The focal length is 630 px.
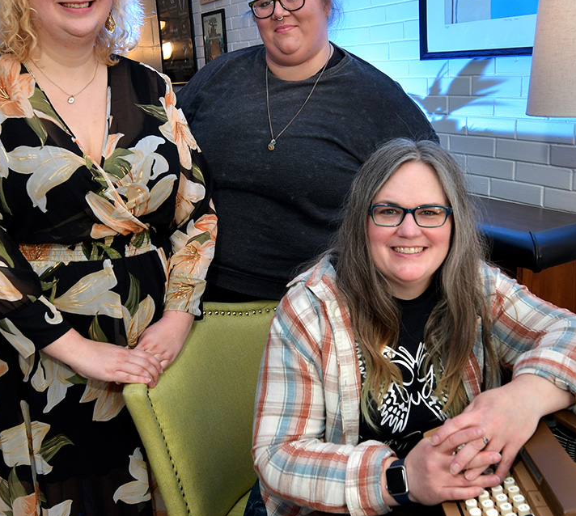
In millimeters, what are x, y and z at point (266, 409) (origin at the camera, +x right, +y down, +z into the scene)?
(-37, 262, 1096)

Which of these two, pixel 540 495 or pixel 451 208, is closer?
pixel 540 495

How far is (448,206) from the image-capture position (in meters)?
1.20

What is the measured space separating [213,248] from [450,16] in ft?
4.74

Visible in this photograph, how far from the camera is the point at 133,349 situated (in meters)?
1.42

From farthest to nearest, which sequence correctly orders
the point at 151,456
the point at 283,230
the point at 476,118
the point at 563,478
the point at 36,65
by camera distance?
the point at 476,118 → the point at 283,230 → the point at 36,65 → the point at 151,456 → the point at 563,478

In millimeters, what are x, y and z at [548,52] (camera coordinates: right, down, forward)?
(598, -472, 1422)

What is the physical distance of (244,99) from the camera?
1799 millimetres

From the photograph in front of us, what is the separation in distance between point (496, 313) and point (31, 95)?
3.61 feet

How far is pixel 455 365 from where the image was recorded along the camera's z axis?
1.20 m

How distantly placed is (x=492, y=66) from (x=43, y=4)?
1.58 meters

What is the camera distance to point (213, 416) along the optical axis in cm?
134

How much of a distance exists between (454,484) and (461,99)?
6.15ft

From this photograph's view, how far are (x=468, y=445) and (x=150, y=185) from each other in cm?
90

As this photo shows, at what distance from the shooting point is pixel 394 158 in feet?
3.93

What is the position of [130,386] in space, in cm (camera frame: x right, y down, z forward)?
(-29, 24, 118)

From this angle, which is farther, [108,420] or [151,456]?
[108,420]

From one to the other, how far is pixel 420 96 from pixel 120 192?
1.65 m

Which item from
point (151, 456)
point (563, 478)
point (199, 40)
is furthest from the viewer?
point (199, 40)

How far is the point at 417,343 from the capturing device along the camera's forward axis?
1.22 meters

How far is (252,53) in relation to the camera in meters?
1.91

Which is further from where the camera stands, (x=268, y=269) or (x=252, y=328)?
(x=268, y=269)

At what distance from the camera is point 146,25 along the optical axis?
557cm
